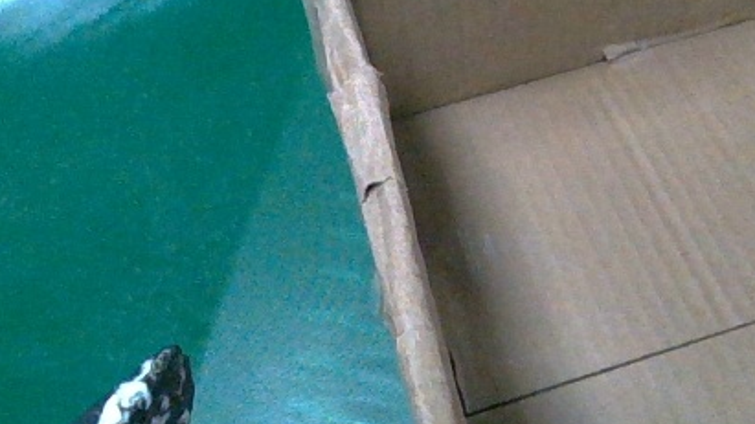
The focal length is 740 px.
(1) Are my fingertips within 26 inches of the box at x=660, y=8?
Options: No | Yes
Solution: Yes
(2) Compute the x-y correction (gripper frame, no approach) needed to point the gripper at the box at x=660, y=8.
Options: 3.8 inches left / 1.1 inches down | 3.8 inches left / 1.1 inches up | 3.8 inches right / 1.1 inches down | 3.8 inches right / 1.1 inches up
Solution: 3.8 inches right / 1.1 inches down
